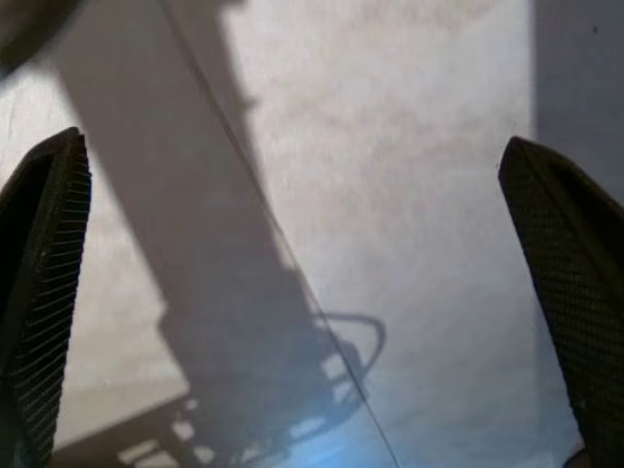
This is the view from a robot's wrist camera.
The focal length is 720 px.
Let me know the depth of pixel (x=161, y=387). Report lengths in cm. 55.4
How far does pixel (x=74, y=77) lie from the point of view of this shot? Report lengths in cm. 33.0
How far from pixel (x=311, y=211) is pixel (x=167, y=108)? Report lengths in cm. 13.7
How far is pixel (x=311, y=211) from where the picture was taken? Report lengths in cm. 47.1
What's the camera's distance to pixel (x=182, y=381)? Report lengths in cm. 55.7
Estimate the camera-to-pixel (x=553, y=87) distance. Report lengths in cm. 47.8
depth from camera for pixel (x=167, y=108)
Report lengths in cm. 36.6
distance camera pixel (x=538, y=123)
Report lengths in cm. 49.8
